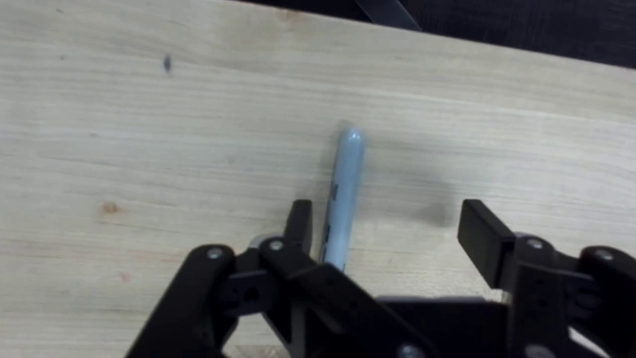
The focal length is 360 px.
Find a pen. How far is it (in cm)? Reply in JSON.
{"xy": [350, 155], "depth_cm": 15.4}
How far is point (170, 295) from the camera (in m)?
0.09
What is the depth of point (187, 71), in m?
0.14
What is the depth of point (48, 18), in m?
0.13
